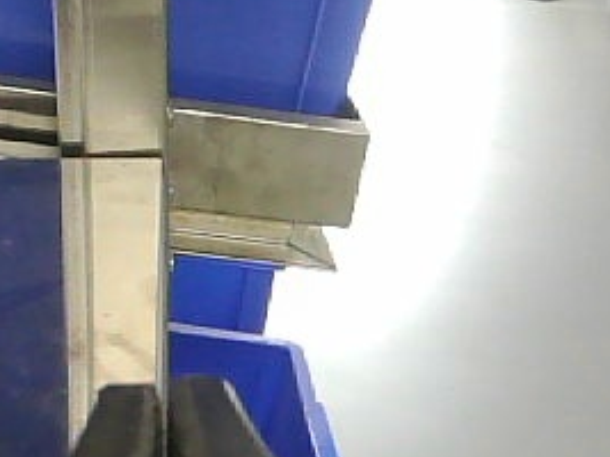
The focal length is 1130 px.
- Camera-to-surface at 419,382 range? Measure in m.
= 2.22
- How far is the surface at 512,364 from me, looking through this camera? Measure in m.
= 2.29
- Tell me how far it is between the surface at 126,19 and the surface at 512,364. Measure in m.
= 1.78
- Please report the distance between the lens and the surface at 126,19. Measure in m.
= 0.62
- Work out how far the surface at 451,295 is from the camera's viewpoint. Measure in m.
= 2.53
- Guess how far the surface at 531,419 is from the lens. Measure in m.
= 2.13
